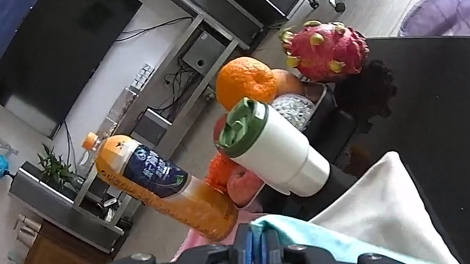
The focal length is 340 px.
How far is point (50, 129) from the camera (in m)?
2.214
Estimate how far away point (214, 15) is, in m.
2.330
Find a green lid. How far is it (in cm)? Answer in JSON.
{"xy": [244, 129], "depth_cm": 43.0}
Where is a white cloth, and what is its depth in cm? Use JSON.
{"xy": [382, 214], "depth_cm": 32.4}
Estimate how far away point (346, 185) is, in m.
0.448
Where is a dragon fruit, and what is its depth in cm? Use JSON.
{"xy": [322, 52], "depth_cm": 53.3}
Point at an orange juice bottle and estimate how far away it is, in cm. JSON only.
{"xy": [165, 191], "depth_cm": 54.6}
